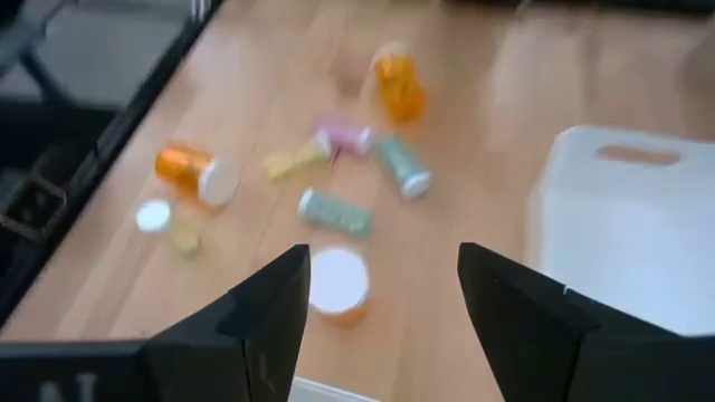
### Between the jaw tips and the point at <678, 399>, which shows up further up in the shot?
The jaw tips.

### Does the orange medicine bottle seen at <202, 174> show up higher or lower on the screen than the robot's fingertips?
Higher.

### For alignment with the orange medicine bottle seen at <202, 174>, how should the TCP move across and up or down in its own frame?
Left: 14.5 centimetres, down: 3.6 centimetres.

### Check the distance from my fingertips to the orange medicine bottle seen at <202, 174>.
Approx. 25.8 centimetres.

